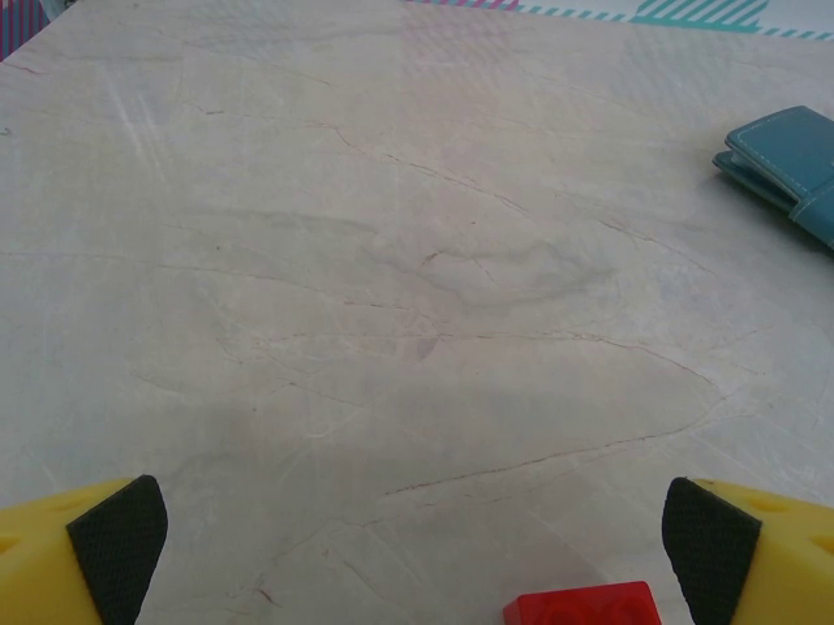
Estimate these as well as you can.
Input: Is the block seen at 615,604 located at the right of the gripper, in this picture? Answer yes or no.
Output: Yes
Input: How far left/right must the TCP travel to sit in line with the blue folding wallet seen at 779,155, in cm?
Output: Right 15.7 cm
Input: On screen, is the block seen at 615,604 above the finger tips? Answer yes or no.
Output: No
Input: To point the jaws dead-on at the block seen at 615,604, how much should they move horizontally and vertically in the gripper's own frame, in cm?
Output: Right 4.6 cm, down 3.6 cm
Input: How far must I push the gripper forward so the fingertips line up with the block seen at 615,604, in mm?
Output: 6 mm
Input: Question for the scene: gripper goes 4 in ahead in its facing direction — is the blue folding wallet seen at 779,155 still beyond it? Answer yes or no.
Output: Yes
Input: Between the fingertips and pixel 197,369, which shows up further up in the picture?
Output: Pixel 197,369
